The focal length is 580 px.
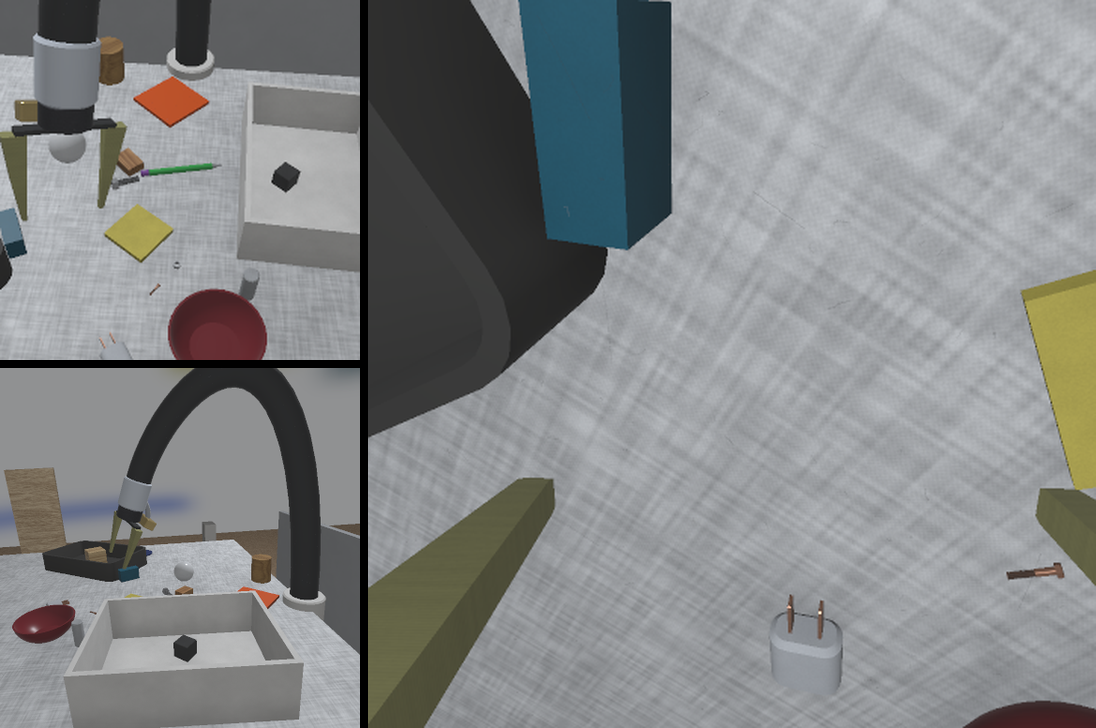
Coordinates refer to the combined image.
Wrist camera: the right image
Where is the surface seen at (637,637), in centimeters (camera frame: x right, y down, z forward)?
(-5.0, 14.3, 30.6)

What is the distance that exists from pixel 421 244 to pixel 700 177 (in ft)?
0.358

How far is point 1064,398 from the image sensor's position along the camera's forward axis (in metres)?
0.171

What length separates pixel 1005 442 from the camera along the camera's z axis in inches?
7.54

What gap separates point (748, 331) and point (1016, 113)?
9.7 cm

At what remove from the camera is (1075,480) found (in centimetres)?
18.3

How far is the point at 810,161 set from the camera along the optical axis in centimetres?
16.3

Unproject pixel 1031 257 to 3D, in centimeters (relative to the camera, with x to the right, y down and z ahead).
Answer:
(8.2, -2.9, 16.1)

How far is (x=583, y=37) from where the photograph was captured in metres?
0.129

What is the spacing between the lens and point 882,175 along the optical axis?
0.160m

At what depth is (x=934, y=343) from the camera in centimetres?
18.1

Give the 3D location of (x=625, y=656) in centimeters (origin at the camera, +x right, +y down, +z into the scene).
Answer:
(-5.8, 15.9, 31.8)

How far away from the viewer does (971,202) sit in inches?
6.22

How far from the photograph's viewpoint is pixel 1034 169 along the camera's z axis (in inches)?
5.91
